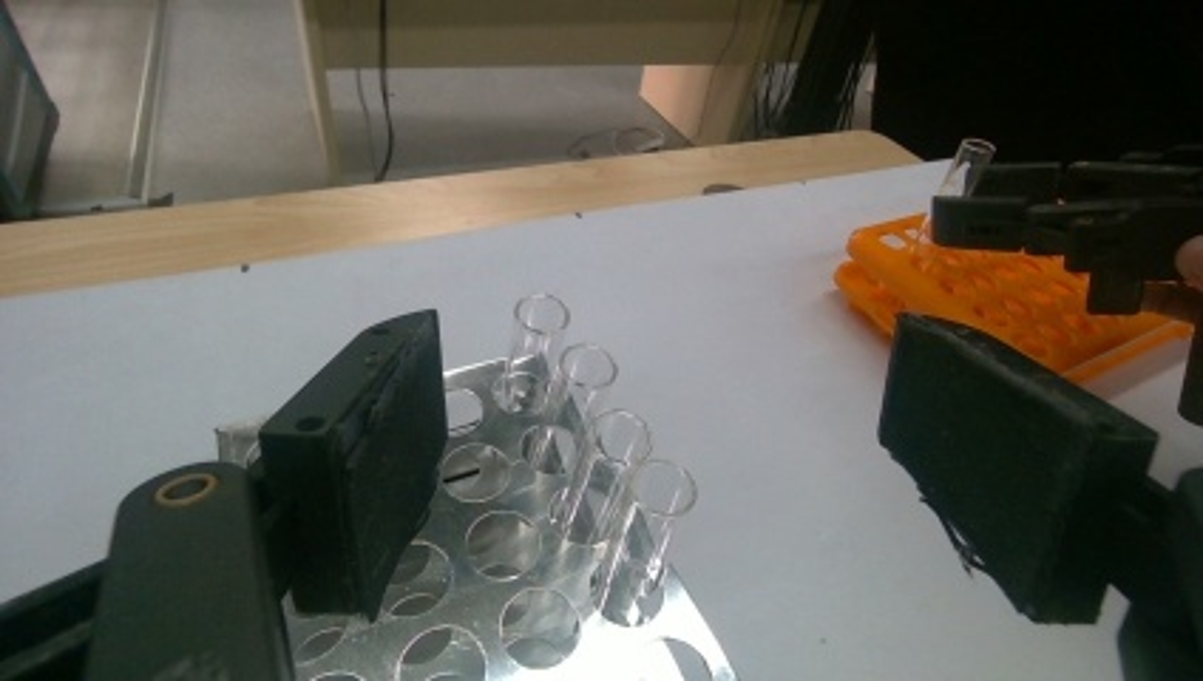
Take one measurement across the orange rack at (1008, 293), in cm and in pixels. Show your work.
True size ≈ 17.3 cm
Opposite edges: (851, 259), (1150, 348)
Size in the image = sqrt((1150 - 851)^2 + (348 - 259)^2) = 312 px
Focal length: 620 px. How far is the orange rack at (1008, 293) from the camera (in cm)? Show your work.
Depth = focal length * true size / size in the image = 620 * 17.3 / 312 = 34.4 cm
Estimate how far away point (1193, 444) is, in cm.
33.2
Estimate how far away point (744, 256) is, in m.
0.402
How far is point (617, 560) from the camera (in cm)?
16.0
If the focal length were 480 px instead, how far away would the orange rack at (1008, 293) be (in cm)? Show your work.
Depth = focal length * true size / size in the image = 480 * 17.3 / 312 = 26.6 cm
